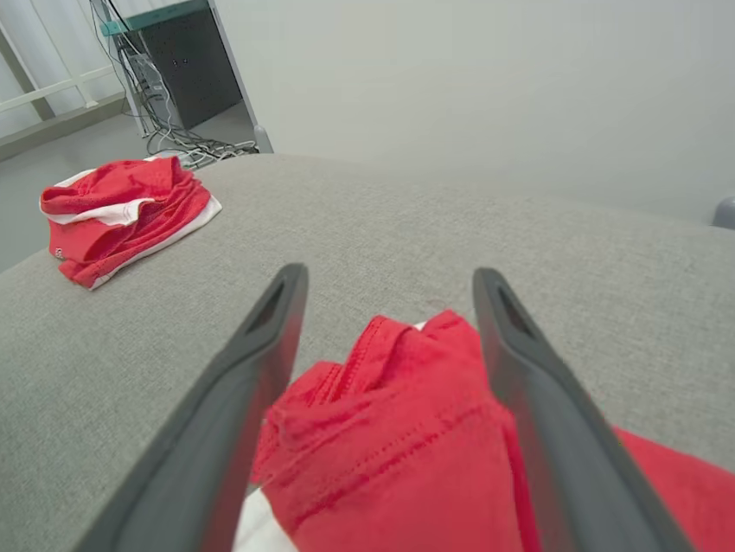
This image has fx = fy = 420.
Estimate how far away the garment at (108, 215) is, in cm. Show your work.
Real size ≈ 14.7 cm
Opposite edges: (49, 250), (188, 170)
Apparent size = sqrt((188 - 49)^2 + (250 - 170)^2) = 160 px
Distance = focal length * real size / apparent size = 420 * 14.7 / 160 = 38.6 cm
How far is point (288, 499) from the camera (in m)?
0.138
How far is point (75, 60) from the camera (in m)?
2.458
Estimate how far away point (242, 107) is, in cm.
206.0
